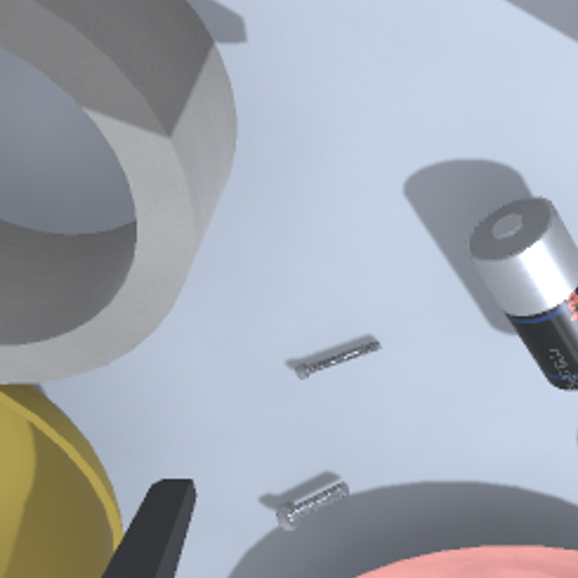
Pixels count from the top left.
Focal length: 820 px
Q: Please estimate how far the battery at (548, 293) lies from the bolt at (336, 359).
A: It comes to 7.5 cm.
Q: Any idea how far point (3, 326) is from point (201, 357)?
A: Somewhere around 6.8 cm.
Q: How far does point (296, 291) sit from point (378, 79)?
A: Estimated: 7.0 cm.
Q: Okay, the battery at (548, 293) versus the bolt at (336, 359): which one's closer to the camera?
A: The battery.
Q: Length of the straight line joining point (557, 300) and point (437, 572)?
A: Just about 14.0 cm.
Q: Is point (296, 291) nearer to the camera than point (378, 79), or the other way round?
A: Should be point (378, 79).
Q: Need the camera-distance difference: point (437, 572) minus point (119, 314).
A: 10.6 cm farther.
Q: Relative to the camera, is point (3, 326) farther off than point (201, 357)?
A: No
